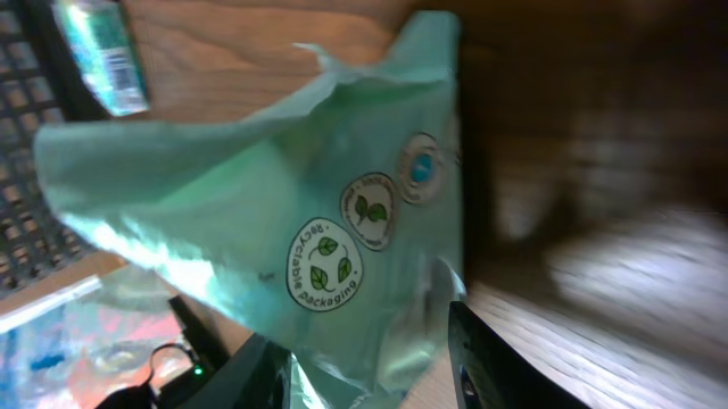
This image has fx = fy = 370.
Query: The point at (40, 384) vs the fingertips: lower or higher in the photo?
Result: Lower
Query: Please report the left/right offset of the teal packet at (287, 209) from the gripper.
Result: Left: 1.3 cm
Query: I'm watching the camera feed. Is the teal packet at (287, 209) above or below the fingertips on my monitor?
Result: Above
